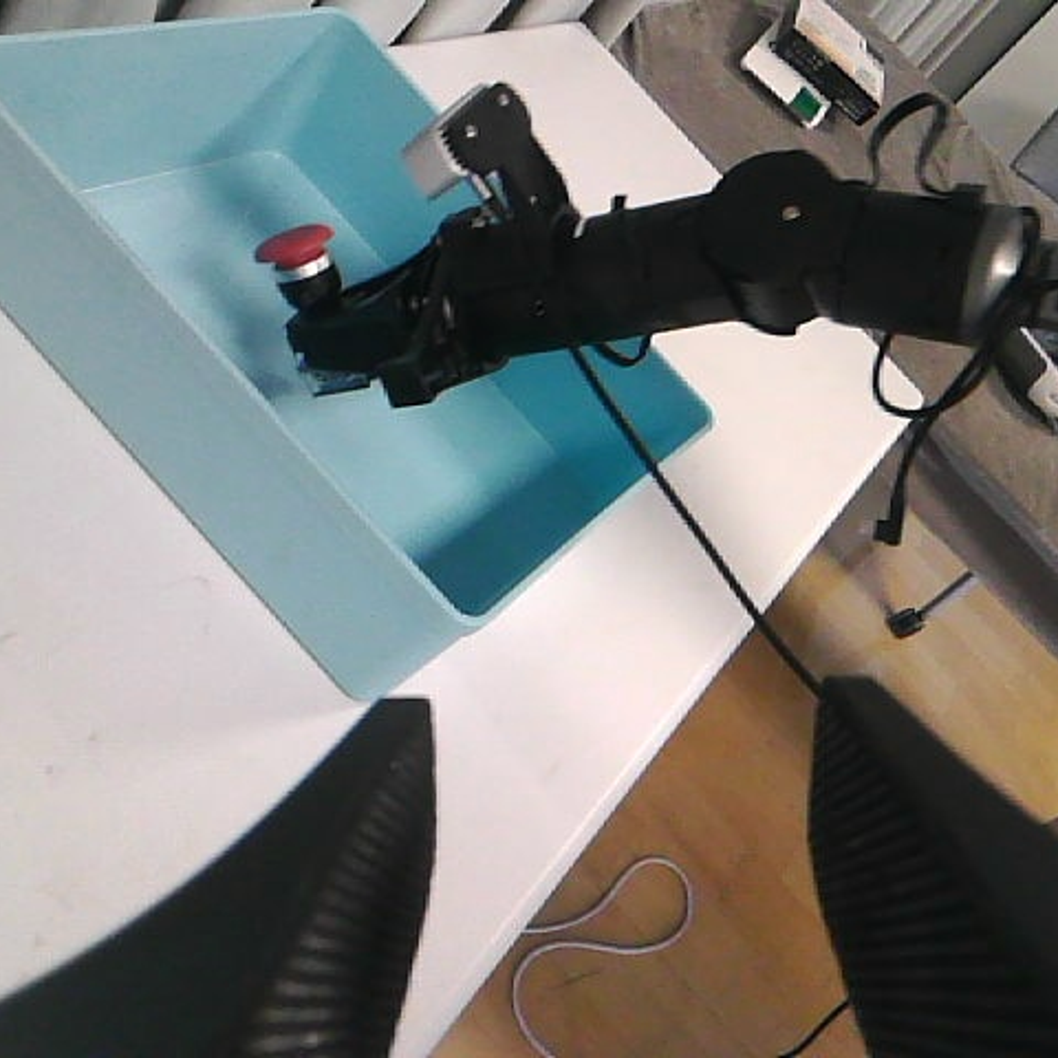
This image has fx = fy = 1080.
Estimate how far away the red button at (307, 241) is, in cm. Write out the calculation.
Real span ≈ 3.5 cm
Edges: (262, 261), (333, 231)
Span in pixels = √((333 - 262)² + (261 - 231)²) = 77 px
Depth = focal length · real span / span in pixels = 1080 · 3.5 / 77 = 49.1 cm
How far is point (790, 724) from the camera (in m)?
1.783
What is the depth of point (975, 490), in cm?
104.6
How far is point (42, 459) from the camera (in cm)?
47.0
